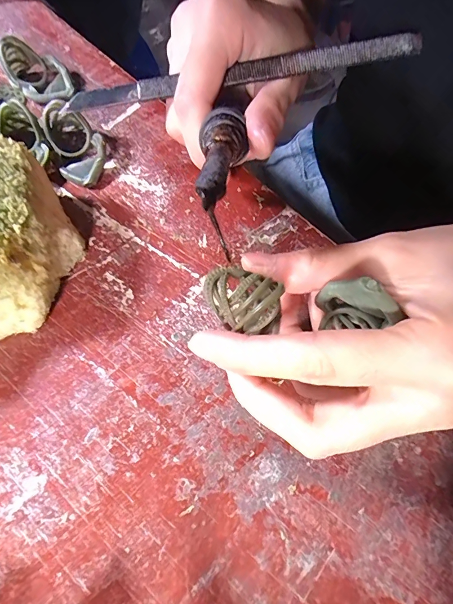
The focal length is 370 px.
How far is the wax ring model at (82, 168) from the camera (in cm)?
20.3
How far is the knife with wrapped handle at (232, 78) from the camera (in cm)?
16.9
